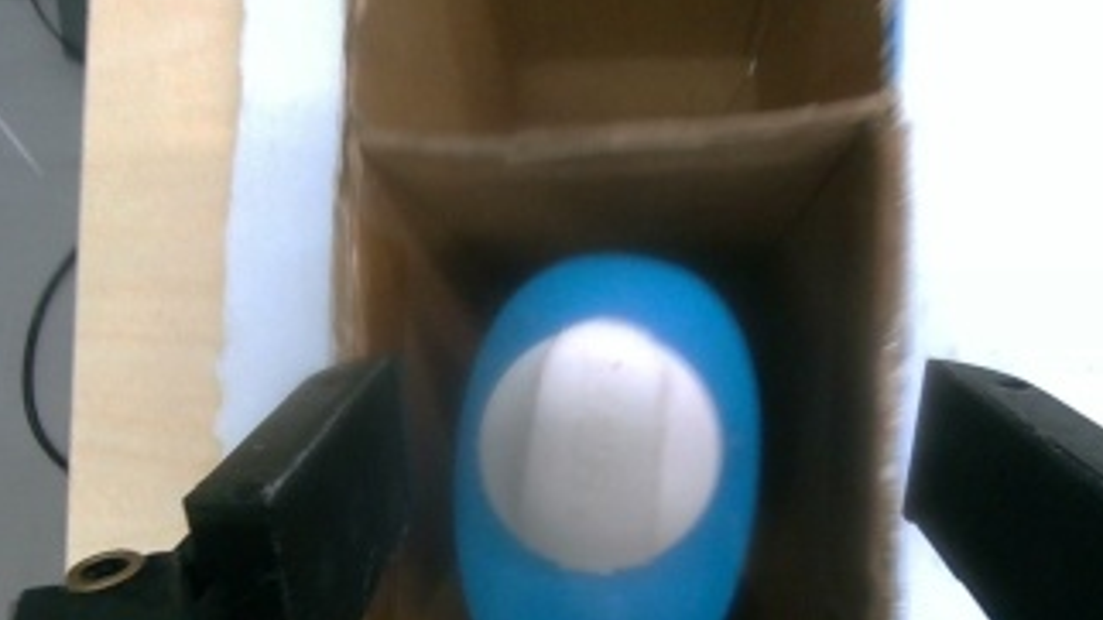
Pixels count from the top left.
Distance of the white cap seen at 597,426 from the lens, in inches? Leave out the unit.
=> 3.7
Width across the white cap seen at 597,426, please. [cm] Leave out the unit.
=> 3.1
